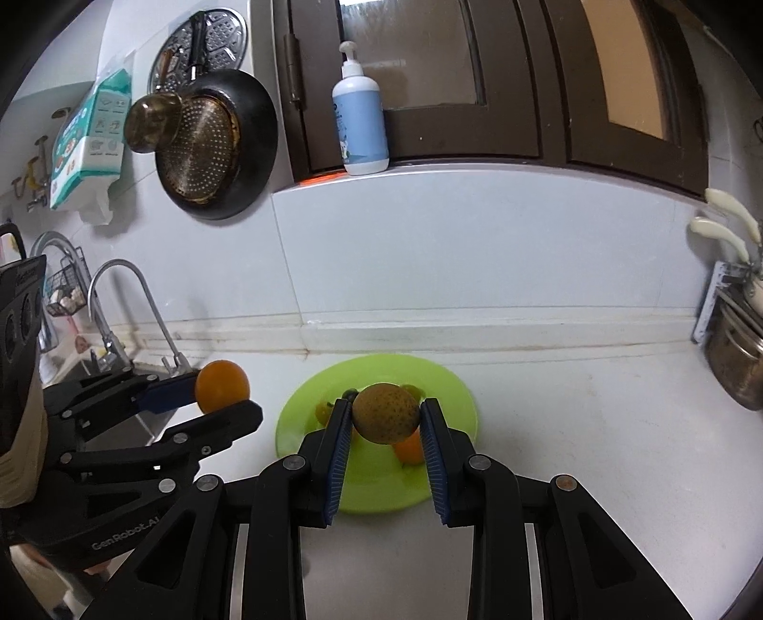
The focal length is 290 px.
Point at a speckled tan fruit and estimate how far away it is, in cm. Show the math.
Pixel: (385, 414)
Edge pixels: (385, 383), (385, 444)
Size in pixels = 444 - 383 = 61 px
Real size ≈ 2.4 cm
Distance from the camera = focal length * real size / size in pixels = 290 * 2.4 / 61 = 11.4 cm
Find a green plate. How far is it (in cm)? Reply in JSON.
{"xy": [377, 485], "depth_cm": 24.3}
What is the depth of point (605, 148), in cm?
28.0
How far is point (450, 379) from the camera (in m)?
0.34
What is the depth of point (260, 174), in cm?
31.0
